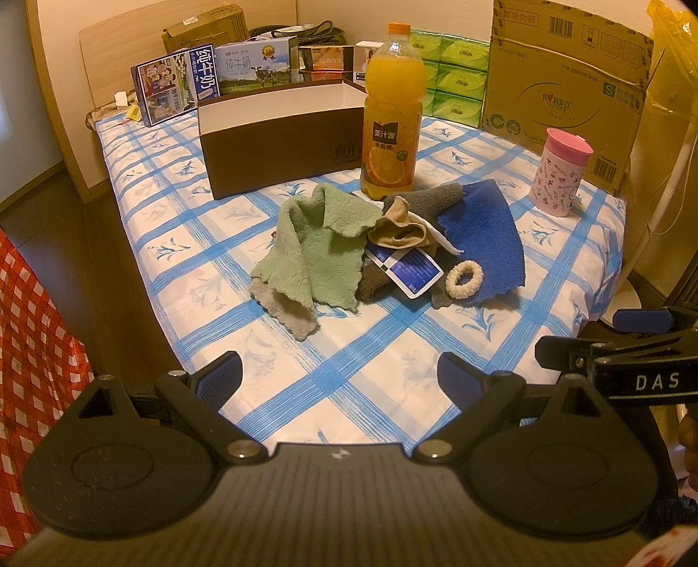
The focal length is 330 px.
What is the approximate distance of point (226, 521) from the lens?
38mm

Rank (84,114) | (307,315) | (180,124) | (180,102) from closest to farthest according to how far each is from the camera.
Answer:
1. (307,315)
2. (180,124)
3. (180,102)
4. (84,114)

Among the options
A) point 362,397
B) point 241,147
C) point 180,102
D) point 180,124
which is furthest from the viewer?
point 180,102

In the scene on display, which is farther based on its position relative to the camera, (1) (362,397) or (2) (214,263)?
(2) (214,263)

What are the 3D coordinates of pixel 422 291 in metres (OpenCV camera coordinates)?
(0.086, 0.016, 0.338)

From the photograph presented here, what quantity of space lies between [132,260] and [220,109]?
935 mm

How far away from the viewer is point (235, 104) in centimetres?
61.1

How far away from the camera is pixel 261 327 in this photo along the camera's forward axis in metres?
0.332

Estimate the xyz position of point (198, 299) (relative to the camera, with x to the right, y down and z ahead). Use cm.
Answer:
(-16.8, 2.7, 35.8)

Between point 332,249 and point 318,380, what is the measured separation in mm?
152

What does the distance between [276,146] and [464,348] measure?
401mm

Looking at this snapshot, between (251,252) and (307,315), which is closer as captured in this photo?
(307,315)

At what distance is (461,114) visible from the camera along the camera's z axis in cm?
76.0

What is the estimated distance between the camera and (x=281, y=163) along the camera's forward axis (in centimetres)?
50.8

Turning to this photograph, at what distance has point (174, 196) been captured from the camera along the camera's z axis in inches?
20.42

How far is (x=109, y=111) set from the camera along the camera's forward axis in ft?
3.647

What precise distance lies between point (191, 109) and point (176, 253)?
786 millimetres

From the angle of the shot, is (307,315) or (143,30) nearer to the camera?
(307,315)

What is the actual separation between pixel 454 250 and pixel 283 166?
31.1 cm

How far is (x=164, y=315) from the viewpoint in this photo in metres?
0.340

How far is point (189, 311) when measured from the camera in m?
0.345

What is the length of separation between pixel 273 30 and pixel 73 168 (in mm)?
1409

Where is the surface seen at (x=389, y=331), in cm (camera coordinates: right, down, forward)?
(5.0, 5.6, 32.9)
